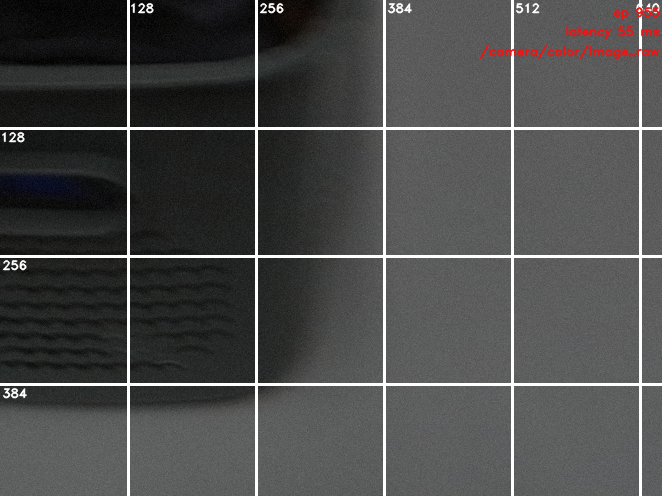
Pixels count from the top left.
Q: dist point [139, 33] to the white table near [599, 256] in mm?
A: 262
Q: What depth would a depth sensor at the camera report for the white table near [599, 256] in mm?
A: 505
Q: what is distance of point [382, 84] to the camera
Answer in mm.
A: 603
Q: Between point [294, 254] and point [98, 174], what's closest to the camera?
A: point [98, 174]
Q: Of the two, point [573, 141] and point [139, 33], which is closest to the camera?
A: point [139, 33]
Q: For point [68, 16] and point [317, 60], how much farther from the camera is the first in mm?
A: 149
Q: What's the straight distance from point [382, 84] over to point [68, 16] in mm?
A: 222
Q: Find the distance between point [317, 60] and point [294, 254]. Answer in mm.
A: 98
